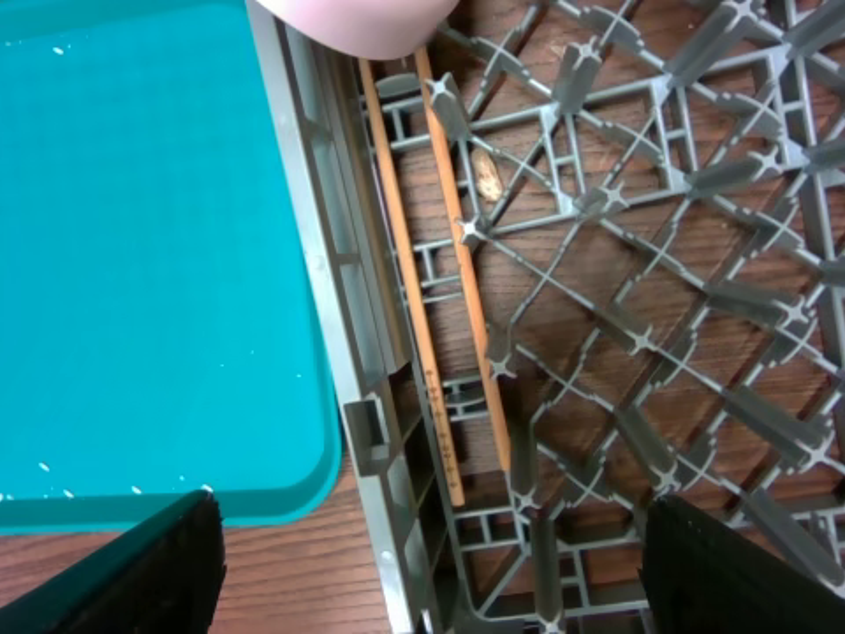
Q: How far sideways must you move the gripper to be aligned with the teal tray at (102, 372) (meters)?
A: Left 0.198 m
Q: what's the forward distance to the teal tray from the fingertips along the gripper's pointing direction
Give it in meters.
A: Approx. 0.222 m
